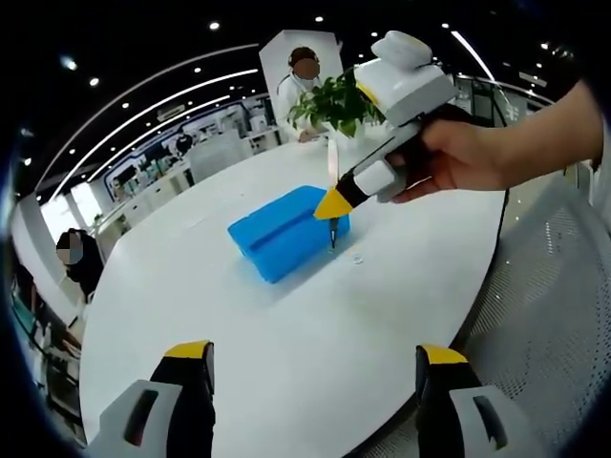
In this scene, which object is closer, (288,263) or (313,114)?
(288,263)

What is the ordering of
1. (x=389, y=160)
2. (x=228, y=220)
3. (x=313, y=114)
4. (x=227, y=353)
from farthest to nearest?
(x=313, y=114), (x=228, y=220), (x=227, y=353), (x=389, y=160)

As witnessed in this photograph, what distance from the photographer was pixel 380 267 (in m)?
0.25

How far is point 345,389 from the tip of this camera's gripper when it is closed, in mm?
82

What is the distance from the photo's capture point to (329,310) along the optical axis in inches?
8.69

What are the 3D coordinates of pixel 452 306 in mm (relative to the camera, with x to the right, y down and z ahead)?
(153, 68, 183)

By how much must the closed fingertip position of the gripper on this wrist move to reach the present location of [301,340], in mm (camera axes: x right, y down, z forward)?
(-20, 42, 83)

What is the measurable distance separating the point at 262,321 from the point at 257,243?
0.15 metres

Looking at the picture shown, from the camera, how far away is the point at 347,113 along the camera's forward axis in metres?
0.57

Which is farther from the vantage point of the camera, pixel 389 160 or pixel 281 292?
pixel 281 292

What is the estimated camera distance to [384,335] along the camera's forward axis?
0.18m

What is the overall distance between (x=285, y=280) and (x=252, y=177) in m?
0.54

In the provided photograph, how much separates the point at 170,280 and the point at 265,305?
0.24m

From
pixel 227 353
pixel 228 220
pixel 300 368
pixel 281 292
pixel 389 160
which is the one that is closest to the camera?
pixel 389 160

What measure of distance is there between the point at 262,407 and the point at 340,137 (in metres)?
0.82

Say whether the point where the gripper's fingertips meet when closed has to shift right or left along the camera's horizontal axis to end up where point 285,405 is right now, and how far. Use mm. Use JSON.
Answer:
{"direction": "left", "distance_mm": 32}

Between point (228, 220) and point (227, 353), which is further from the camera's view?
point (228, 220)

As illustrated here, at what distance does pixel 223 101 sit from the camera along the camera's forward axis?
3.42 metres

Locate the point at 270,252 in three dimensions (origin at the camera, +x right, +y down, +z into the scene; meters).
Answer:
(-0.055, 0.007, 0.237)

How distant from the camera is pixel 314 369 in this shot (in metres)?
0.17

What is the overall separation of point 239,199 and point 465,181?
1.778 ft

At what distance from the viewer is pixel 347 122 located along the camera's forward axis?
23.41 inches

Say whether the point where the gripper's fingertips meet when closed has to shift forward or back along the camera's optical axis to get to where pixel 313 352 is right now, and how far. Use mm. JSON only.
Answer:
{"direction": "forward", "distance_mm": 69}

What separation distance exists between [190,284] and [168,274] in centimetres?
10.1

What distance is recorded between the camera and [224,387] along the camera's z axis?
16.2cm

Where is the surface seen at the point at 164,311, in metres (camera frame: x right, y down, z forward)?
(-0.262, 0.113, 0.262)

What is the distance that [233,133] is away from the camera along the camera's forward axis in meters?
1.42
